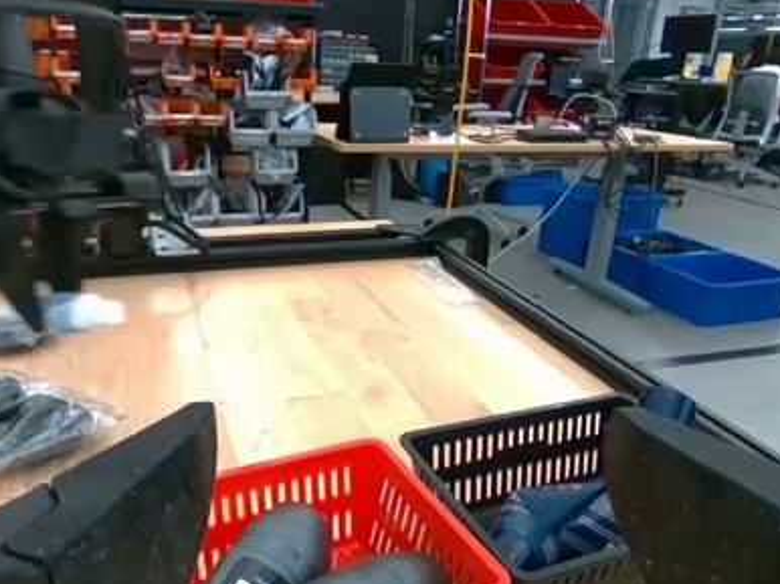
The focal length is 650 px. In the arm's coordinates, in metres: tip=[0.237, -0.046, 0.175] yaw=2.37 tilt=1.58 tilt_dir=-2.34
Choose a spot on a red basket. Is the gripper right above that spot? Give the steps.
Red basket: pixel (350, 477)
Going straight down, the gripper lands: below the image
Error right in the image ≈ -0.005 m
Error up in the image ≈ 0.180 m
Image right, in the arm's axes = (cos(yaw), sin(yaw)) = (cos(2.37), sin(2.37)) = (-0.717, 0.697)
Image up, in the arm's axes = (-sin(yaw), cos(yaw)) = (-0.697, -0.717)
Move = error right × image right + error up × image up = -0.005 × (-0.717, 0.697) + 0.180 × (-0.697, -0.717) = (-0.122, -0.133) m
Goal = tip + move = (0.237, -0.046) + (-0.122, -0.133) = (0.115, -0.179) m
Length of the move = √((-0.122)² + (-0.133)²) = 0.180 m
Lined up (within 0.02 m)? 0.180 ≥ 0.02, so no
